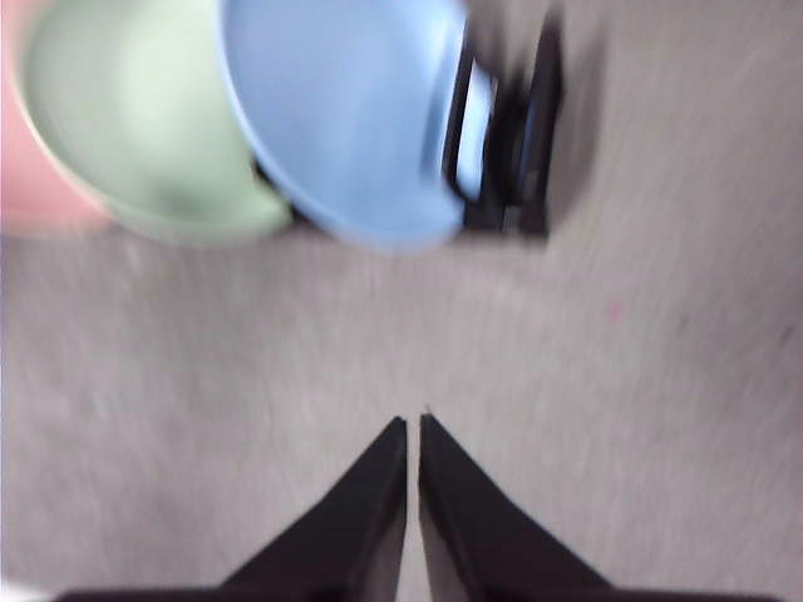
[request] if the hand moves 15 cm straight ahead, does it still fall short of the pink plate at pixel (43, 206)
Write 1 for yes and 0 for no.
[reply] 1
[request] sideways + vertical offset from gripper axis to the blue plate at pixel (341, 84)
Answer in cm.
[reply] 4.2 cm left and 6.9 cm up
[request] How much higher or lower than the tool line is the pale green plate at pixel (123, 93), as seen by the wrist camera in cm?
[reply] 6.3 cm up
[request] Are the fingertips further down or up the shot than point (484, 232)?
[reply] down
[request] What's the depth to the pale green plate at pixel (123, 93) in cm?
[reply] 36.6 cm
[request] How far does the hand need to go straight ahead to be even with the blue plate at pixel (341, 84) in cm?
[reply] 26.3 cm
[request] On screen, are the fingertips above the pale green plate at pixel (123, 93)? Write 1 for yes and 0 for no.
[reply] 0
